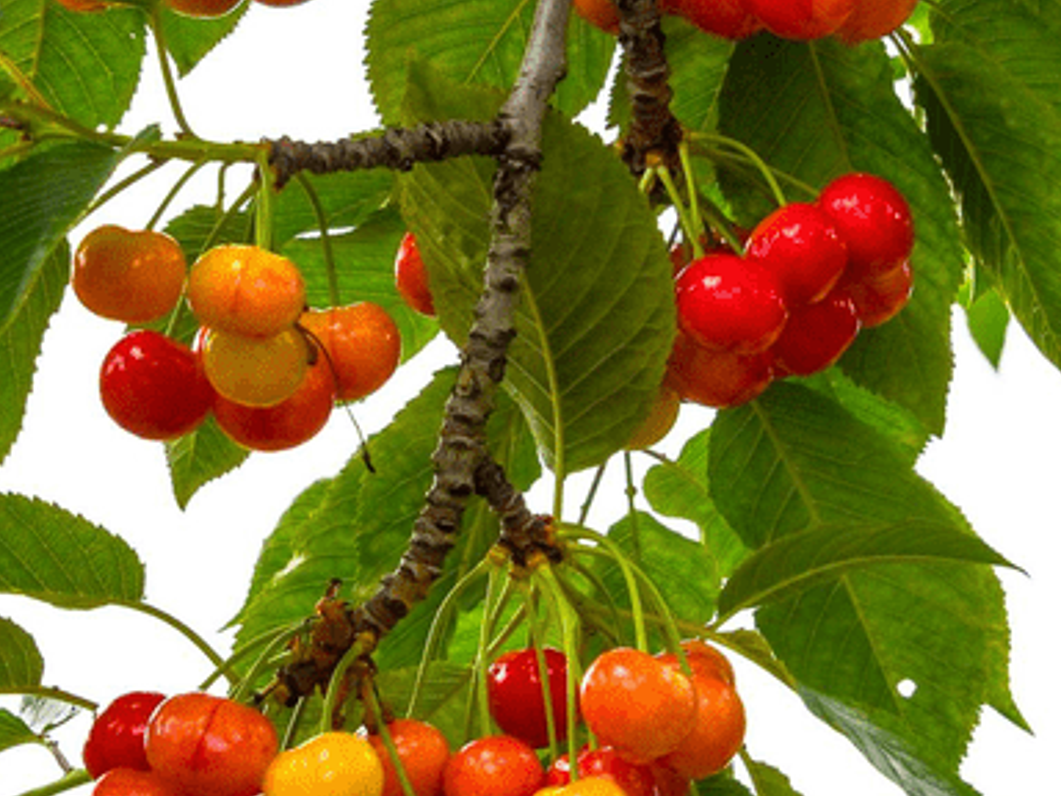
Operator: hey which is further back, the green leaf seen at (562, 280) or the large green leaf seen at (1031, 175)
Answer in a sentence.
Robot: That would be the large green leaf.
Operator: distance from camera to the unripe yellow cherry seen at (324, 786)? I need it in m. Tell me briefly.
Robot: 0.560m, roughly.
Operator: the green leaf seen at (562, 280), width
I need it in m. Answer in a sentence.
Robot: I'd estimate 0.042m.
